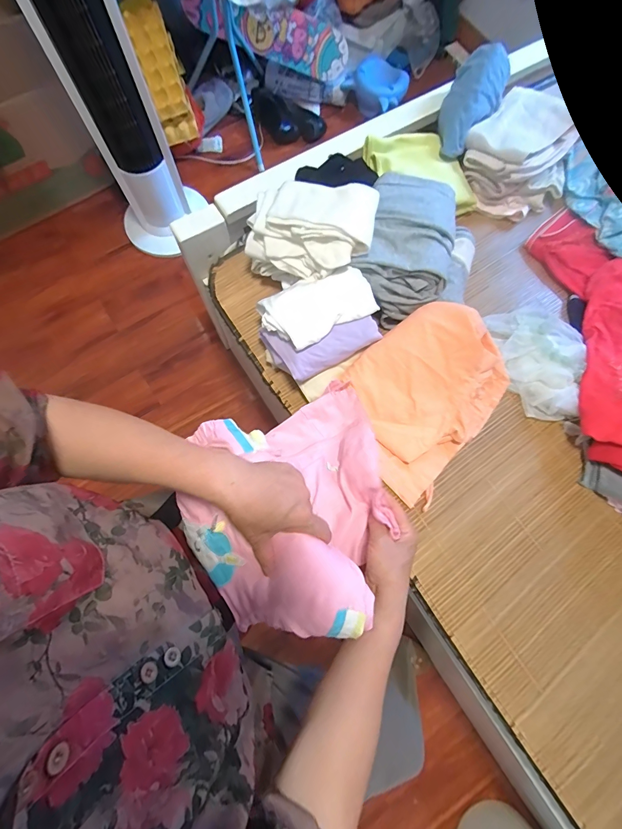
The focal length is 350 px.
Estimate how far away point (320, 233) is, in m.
0.561
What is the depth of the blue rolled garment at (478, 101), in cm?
71.6
